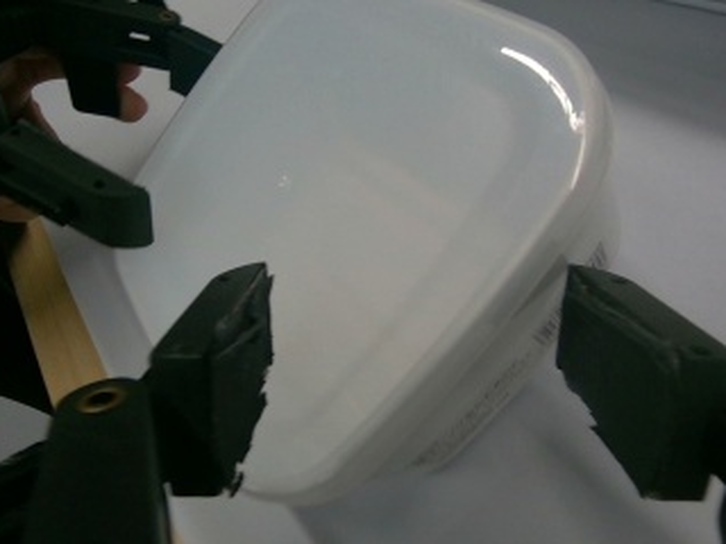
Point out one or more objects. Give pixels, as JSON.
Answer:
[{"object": "box", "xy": [370, 216]}]

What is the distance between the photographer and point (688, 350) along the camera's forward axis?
6.4 centimetres

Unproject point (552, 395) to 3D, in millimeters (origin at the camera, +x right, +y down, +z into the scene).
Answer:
(54, 35, 140)

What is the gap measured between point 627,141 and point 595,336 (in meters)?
0.11

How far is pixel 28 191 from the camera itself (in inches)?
5.08

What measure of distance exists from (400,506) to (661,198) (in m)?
0.12

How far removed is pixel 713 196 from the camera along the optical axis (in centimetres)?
14.3

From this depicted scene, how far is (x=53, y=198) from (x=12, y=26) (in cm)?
8.2

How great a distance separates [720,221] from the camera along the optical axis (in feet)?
0.46

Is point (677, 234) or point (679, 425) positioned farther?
point (677, 234)

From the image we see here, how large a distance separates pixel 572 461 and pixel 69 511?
12.3cm

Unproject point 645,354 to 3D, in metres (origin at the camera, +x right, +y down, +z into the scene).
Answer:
(0.040, 0.012, 0.069)

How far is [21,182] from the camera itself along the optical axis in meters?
0.13

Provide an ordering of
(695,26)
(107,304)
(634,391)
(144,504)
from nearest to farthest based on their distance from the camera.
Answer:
(144,504) < (634,391) < (695,26) < (107,304)

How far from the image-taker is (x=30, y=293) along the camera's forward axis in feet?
0.92

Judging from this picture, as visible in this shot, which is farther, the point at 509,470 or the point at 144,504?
the point at 509,470

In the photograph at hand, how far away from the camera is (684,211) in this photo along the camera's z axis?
0.476 feet

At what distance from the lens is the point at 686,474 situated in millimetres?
67
